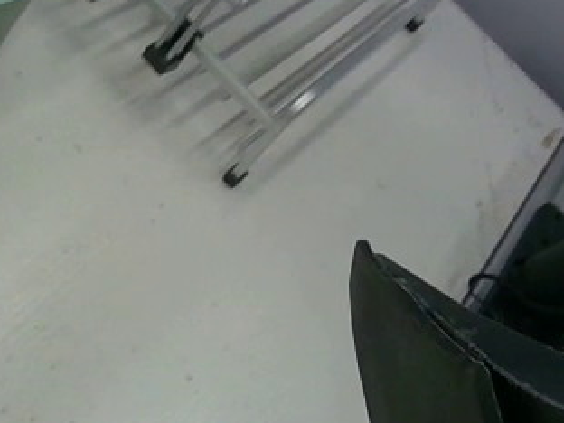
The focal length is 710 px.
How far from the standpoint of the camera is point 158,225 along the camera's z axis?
45.6 cm

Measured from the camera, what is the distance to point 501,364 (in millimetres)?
91

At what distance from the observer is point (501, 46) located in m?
0.812

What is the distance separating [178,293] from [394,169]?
0.236 m

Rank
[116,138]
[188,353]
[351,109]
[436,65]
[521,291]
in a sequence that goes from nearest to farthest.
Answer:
1. [188,353]
2. [116,138]
3. [521,291]
4. [351,109]
5. [436,65]

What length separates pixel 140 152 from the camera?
0.473 meters

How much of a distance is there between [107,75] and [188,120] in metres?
0.067

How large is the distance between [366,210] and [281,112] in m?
0.147

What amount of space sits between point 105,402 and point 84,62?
0.235 metres

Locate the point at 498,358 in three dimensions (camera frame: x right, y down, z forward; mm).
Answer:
(27, 19, 94)

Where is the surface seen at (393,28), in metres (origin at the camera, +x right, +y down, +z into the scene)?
(0.094, -0.157, 0.610)

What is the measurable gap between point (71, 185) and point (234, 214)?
11.6cm

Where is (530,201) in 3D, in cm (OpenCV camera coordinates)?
(22.2, -1.0, 66.4)

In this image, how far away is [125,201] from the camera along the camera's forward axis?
451 mm

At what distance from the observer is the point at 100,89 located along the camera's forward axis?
47.8 centimetres

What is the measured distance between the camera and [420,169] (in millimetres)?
611

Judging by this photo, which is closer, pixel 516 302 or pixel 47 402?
pixel 47 402

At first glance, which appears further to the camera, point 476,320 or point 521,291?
point 521,291

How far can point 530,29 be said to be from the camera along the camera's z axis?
78.6cm

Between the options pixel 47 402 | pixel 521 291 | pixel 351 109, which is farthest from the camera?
pixel 351 109

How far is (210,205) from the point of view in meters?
0.484

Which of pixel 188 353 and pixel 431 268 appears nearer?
pixel 188 353

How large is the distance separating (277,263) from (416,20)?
1.060 feet
